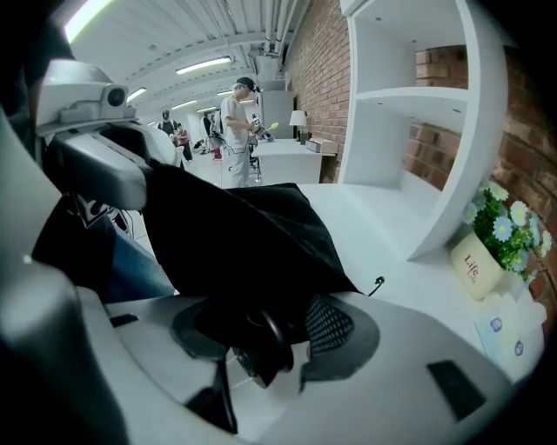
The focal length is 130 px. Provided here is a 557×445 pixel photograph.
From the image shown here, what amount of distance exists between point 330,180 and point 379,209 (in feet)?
2.910

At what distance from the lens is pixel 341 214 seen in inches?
10.64

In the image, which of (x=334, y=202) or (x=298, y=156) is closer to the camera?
(x=334, y=202)

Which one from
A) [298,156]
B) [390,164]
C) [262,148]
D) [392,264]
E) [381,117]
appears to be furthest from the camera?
[262,148]

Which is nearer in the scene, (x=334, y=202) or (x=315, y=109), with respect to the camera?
(x=334, y=202)

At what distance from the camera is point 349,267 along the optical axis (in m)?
0.174

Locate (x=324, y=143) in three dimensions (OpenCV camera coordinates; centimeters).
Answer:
(33.3, -54.7, 83.9)

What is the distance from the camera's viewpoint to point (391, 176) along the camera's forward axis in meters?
0.350

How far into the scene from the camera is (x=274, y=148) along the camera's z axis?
1.045 metres

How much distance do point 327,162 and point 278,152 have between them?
446 millimetres

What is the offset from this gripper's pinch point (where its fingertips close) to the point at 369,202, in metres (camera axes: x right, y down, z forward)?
(0.237, -0.095, 0.184)

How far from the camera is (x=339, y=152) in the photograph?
86.2cm

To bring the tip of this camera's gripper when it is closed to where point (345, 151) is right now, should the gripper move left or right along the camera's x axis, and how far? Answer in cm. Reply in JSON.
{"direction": "right", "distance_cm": 19.7}

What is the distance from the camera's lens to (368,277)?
6.17 inches

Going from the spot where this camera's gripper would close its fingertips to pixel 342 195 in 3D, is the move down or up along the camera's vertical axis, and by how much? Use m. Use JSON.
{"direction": "up", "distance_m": 0.120}

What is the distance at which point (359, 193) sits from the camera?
1.061ft

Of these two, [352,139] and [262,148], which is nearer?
[352,139]

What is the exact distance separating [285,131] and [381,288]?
2373 mm

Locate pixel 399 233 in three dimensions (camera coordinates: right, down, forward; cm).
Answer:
(24.4, 2.7, 20.8)

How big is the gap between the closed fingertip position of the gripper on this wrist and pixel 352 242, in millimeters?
172

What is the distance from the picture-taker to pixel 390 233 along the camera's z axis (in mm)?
212

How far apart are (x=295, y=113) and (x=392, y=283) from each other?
1.697m

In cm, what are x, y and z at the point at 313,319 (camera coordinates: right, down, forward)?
(2.5, 6.9, 7.6)

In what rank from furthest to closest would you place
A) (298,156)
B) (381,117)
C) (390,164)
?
(298,156) → (390,164) → (381,117)

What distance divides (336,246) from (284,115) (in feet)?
7.661

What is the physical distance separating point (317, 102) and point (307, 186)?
1.318 metres

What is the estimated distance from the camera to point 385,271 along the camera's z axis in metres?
0.159
